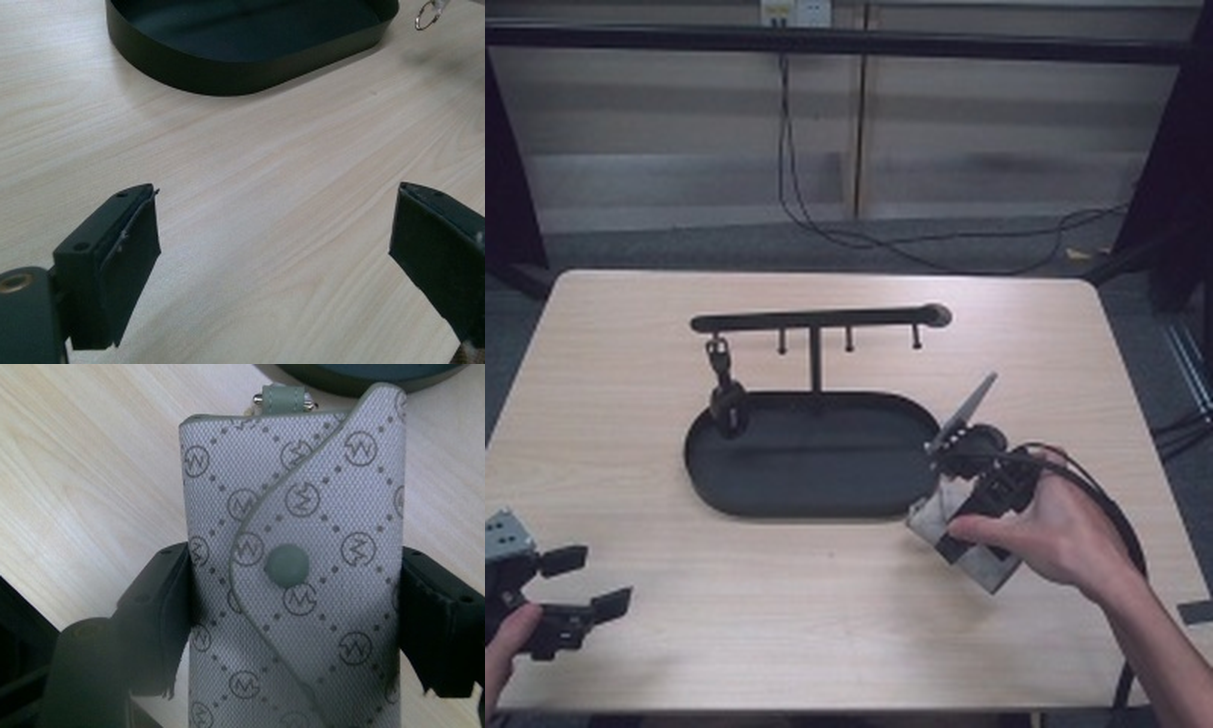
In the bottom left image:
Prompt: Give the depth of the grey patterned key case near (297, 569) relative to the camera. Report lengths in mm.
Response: That's 75 mm.

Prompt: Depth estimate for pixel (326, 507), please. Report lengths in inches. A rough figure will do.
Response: That's 3 in.

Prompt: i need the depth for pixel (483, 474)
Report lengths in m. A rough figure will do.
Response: About 0.16 m.

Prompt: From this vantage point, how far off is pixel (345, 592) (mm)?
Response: About 76 mm from the camera.

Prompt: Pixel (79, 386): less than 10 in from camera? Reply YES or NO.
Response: YES

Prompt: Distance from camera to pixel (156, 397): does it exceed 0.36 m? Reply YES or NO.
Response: NO

